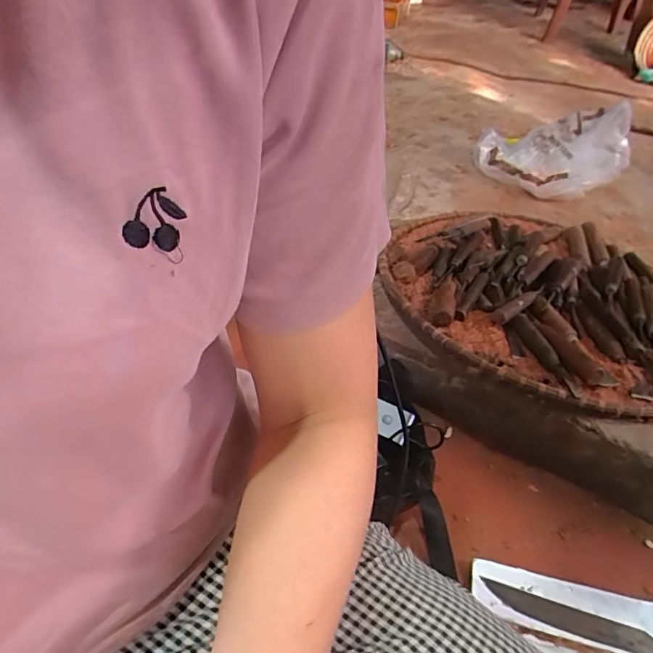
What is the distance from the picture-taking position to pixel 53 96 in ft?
0.45

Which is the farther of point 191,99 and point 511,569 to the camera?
point 511,569

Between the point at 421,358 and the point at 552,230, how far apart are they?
0.46 metres

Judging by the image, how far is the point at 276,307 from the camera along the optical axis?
0.22m

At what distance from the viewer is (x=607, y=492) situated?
60.3 cm

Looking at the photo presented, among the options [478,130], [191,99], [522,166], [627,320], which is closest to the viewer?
[191,99]

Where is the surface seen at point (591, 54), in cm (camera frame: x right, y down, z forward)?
(89.2, -91.6, 160.4)

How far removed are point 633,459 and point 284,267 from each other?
21.54 inches

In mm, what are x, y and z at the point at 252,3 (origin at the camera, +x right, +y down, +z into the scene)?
(-24, -103, 153)

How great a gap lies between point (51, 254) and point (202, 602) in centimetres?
26.7

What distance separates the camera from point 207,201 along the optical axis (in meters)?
0.17

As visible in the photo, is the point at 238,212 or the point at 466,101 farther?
the point at 466,101

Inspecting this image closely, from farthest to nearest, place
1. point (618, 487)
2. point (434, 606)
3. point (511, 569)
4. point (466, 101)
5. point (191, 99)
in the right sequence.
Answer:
point (466, 101)
point (618, 487)
point (511, 569)
point (434, 606)
point (191, 99)

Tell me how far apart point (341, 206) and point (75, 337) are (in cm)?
12.1

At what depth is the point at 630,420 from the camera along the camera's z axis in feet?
1.84

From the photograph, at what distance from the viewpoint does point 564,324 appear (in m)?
0.67

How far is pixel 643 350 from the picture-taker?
25.46 inches

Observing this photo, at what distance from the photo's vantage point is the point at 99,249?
0.15 meters

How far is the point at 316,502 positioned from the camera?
0.790ft

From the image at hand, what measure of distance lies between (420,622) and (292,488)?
0.18m

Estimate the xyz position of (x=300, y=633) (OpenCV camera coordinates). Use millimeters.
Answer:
(-12, 139, 216)

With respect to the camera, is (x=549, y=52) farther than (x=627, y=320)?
Yes

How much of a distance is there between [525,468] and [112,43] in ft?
2.09
